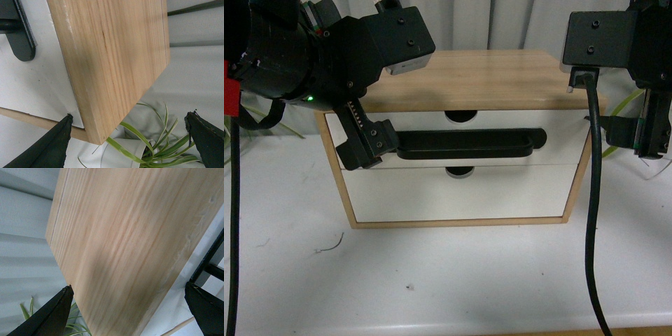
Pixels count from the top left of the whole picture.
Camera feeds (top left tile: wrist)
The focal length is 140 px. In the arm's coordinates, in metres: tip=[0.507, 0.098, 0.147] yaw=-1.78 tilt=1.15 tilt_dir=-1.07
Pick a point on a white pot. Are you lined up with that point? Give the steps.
White pot: at (147, 147)
Going straight down, the gripper lands at: (114, 116)
Offset right in the image ≈ 0.322 m
Offset up in the image ≈ -0.121 m
Image right, in the arm's axes = (cos(yaw), sin(yaw)) = (cos(-1.78), sin(-1.78)) = (-0.208, -0.978)
Image up, in the arm's axes = (-sin(yaw), cos(yaw)) = (0.978, -0.208)
Move = offset right * image right + offset up * image up = 0.322 * (-0.208, -0.978) + (-0.121) * (0.978, -0.208) = (-0.185, -0.290) m
New position = tip + move = (0.507, 0.098) + (-0.185, -0.290) = (0.322, -0.192) m
Distance to move = sqrt((-0.185)^2 + (-0.290)^2) = 0.344 m
Lined up (within 0.02 m)? 0.344 >= 0.02, so no
